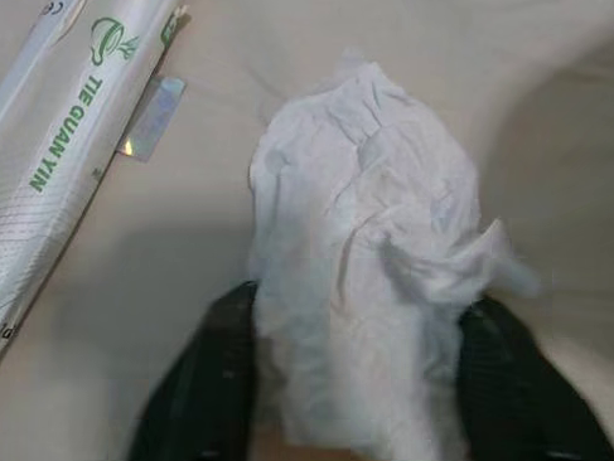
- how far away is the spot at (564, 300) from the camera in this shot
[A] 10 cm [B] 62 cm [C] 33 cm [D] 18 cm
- A
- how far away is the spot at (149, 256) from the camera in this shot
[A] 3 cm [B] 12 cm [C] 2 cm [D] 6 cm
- B
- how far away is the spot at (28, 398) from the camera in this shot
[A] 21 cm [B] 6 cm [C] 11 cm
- C
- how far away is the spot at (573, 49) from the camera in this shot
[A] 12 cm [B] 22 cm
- A
